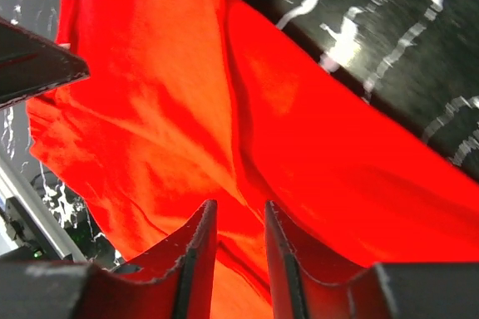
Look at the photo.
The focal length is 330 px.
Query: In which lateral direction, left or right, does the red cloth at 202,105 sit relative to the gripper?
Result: I'd say left.
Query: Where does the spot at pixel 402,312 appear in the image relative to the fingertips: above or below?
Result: In the image, the spot at pixel 402,312 is below the fingertips.
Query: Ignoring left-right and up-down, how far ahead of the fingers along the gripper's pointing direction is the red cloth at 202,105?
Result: 2.7 in or so.
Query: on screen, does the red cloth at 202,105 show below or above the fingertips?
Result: In the picture, the red cloth at 202,105 is above the fingertips.
